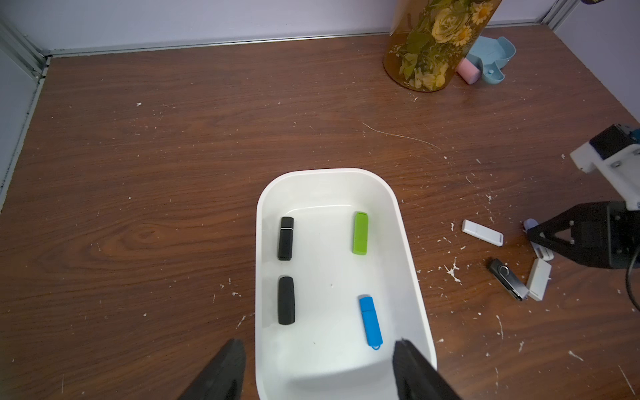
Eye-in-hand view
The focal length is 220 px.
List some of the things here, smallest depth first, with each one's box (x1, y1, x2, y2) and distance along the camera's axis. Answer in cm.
blue usb stick: [359, 297, 383, 350]; 26.5 cm
black usb stick: [278, 276, 295, 325]; 26.8 cm
black usb stick: [278, 217, 294, 261]; 29.5 cm
black usb stick: [489, 259, 529, 301]; 30.2 cm
green usb stick: [353, 212, 368, 255]; 31.2 cm
white plastic tray: [255, 169, 436, 400]; 31.4 cm
glass flower vase: [384, 0, 501, 92]; 37.6 cm
pink cylinder: [456, 58, 481, 85]; 45.1 cm
light blue plastic object: [466, 36, 516, 84]; 46.4 cm

